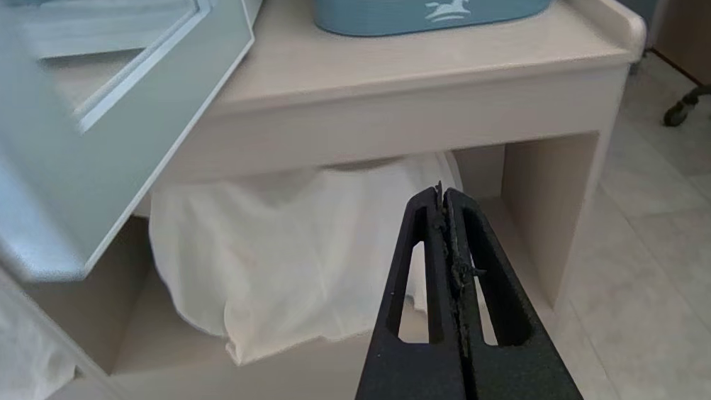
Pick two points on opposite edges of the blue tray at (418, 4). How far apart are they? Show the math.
Real size ~ 31.1 cm
Edges: (312, 4), (549, 4)
Apparent size = 549 - 312 = 237 px
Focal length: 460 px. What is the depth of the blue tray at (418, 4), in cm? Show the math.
Depth = focal length * real size / apparent size = 460 * 31.1 / 237 = 60.4 cm
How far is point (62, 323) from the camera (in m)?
0.715
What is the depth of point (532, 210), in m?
0.887
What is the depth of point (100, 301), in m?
0.814
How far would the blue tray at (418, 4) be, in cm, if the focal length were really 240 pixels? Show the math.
Depth = focal length * real size / apparent size = 240 * 31.1 / 237 = 31.5 cm
